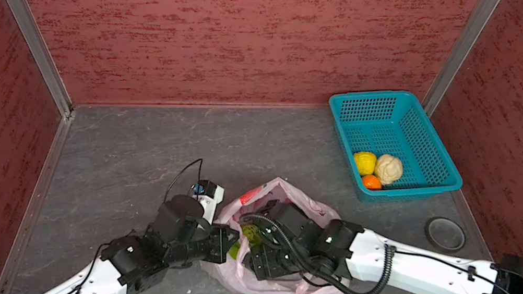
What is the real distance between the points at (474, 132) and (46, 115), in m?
1.255
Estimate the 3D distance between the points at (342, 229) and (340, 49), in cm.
66.2
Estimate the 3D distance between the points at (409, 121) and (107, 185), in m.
0.901
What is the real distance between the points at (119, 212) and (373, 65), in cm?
85.2
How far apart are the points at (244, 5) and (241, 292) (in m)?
0.696
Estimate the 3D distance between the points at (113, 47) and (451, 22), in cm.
95.3
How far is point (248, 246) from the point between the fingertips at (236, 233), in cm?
4.7
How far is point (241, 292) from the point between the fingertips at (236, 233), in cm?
11.3
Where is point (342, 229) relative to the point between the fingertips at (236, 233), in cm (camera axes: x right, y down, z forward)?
16.4, -4.9, -17.7
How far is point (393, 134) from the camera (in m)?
1.170
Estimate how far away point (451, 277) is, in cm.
47.3
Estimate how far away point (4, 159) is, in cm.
94.4
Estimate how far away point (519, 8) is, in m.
0.893
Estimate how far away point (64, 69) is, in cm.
116.5
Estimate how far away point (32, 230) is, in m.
0.979
